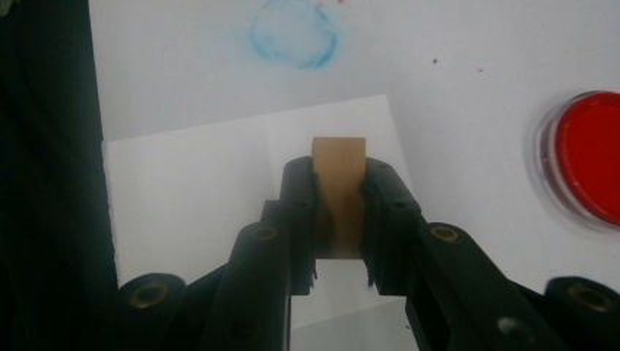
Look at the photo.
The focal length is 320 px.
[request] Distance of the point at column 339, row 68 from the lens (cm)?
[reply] Approximately 17.8 cm.
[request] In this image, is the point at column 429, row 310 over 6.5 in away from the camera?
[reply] No.
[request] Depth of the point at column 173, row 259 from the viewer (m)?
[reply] Approximately 0.148 m.
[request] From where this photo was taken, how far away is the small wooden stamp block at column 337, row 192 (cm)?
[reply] Approximately 9.6 cm.
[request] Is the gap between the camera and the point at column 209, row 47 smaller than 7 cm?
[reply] No.
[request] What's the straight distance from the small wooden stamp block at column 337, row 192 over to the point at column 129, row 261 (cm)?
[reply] Approximately 10.9 cm.
